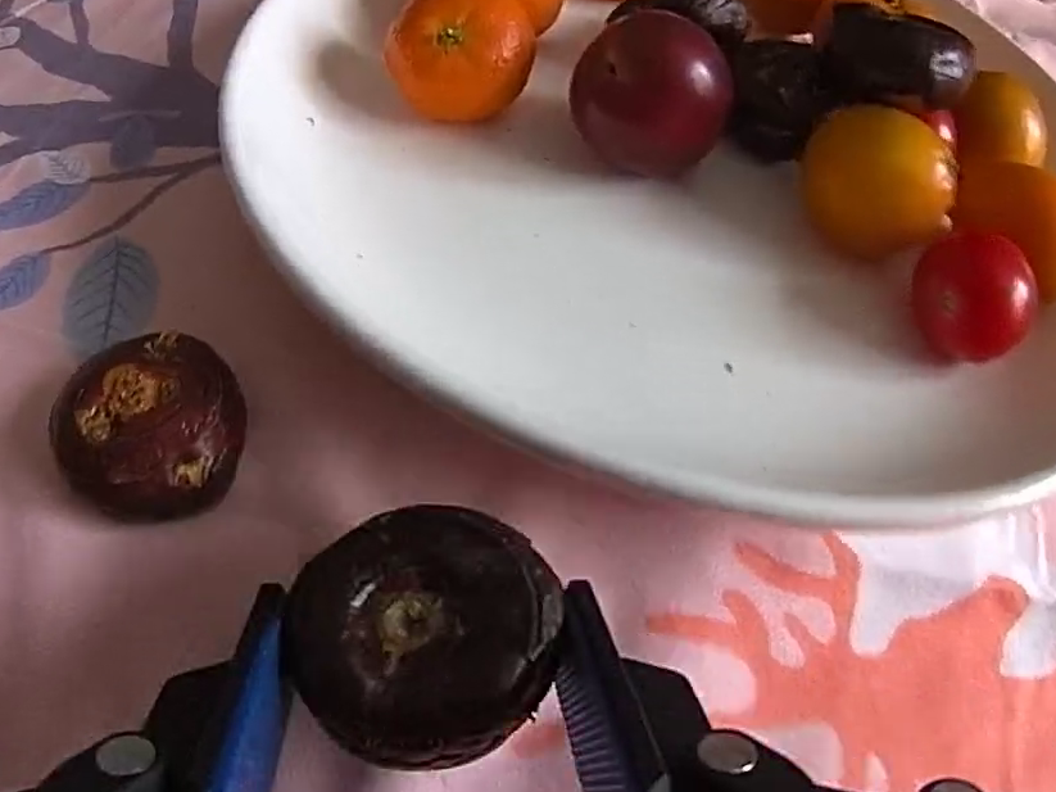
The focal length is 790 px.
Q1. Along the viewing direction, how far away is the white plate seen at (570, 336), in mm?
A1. 161 millimeters

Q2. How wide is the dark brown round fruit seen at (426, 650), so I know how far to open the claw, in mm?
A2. 40 millimeters

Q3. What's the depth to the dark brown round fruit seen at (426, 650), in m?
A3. 0.102 meters

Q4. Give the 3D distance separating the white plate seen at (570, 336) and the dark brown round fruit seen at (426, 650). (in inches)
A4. 3.2 inches

